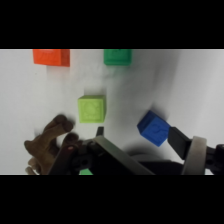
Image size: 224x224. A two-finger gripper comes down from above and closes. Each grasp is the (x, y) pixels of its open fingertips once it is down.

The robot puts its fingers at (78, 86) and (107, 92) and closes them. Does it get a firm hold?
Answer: No

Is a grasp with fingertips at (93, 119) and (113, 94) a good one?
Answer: No

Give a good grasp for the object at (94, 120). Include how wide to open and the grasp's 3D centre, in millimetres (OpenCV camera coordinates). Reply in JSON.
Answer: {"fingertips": [[78, 95], [106, 120]], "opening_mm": 90, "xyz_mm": [-48, -13, 297]}

